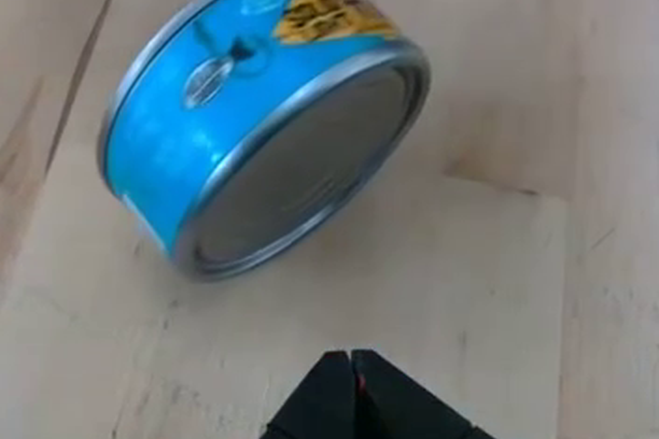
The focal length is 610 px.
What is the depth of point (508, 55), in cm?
22.4
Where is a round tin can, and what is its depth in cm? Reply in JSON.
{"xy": [273, 92], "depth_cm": 11.9}
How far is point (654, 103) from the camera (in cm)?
21.9
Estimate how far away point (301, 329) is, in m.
0.187
